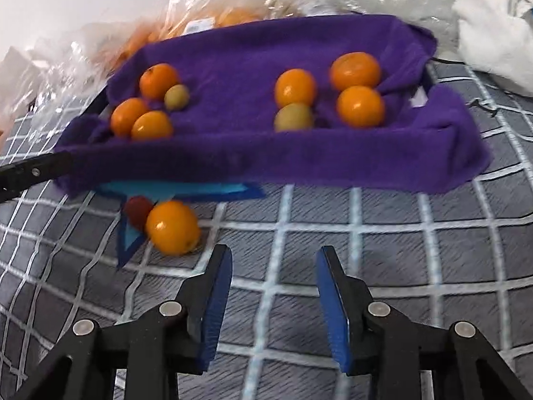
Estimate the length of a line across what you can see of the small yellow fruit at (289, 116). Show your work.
Real size ≈ 2.6 cm
Opposite edges: (275, 118), (313, 115)
Size in the image = √((313 - 275)² + (118 - 115)²) = 38 px
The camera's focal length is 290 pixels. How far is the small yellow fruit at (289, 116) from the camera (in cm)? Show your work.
Depth = focal length × real size / size in the image = 290 × 2.6 / 38 = 19.8 cm
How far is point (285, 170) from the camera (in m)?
0.18
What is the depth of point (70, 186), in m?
0.22
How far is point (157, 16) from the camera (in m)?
0.45
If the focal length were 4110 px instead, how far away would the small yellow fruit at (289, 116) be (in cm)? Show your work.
Depth = focal length × real size / size in the image = 4110 × 2.6 / 38 = 281.2 cm
